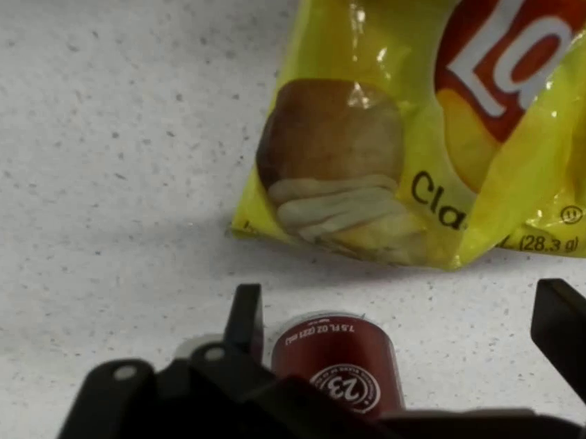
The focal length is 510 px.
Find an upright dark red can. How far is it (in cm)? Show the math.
Location: (333, 365)
Opposite edges: (286, 330), (400, 385)
Size in pixels = √((400 - 286)² + (385 - 330)²) = 127 px
True size ≈ 5.4 cm
Distance from the camera = focal length · true size / size in pixels = 510 · 5.4 / 127 = 21.7 cm
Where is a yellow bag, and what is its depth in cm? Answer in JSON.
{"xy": [431, 146], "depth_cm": 12.4}
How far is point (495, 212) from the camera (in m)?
0.149
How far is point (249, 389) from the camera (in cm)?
9.8
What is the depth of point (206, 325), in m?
0.228
